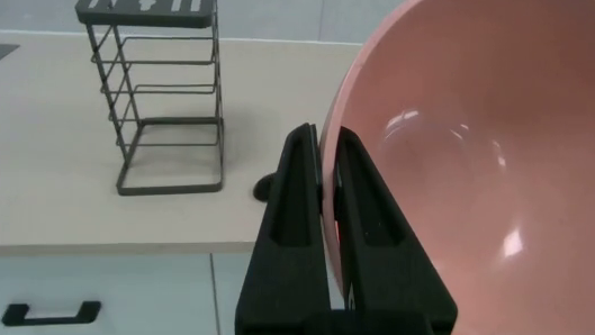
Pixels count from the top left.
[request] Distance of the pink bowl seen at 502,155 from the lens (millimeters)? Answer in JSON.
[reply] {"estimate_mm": 162}
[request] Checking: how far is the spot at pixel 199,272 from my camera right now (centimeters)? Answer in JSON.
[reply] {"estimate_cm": 42.1}
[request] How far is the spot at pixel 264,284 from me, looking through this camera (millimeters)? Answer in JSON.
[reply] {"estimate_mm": 73}
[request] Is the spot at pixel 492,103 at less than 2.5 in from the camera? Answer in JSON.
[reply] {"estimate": false}
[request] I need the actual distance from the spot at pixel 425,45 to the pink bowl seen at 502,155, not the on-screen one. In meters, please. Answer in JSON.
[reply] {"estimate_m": 0.064}
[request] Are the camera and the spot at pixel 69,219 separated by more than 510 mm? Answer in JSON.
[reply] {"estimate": false}
